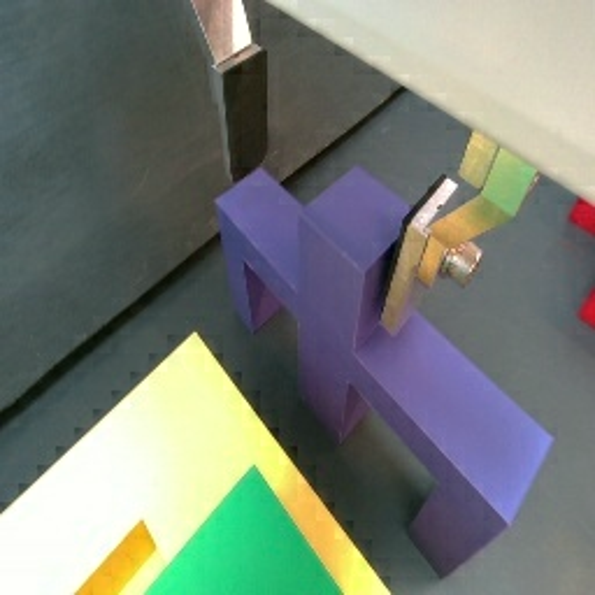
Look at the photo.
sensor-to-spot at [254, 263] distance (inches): 6.9
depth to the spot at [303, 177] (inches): 11.6
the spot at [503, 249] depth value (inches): 9.9
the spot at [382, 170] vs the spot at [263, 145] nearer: spot at [263, 145]
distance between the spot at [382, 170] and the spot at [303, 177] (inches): 2.6
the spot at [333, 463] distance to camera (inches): 7.3
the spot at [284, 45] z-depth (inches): 11.0
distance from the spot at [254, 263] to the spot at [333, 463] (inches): 3.4
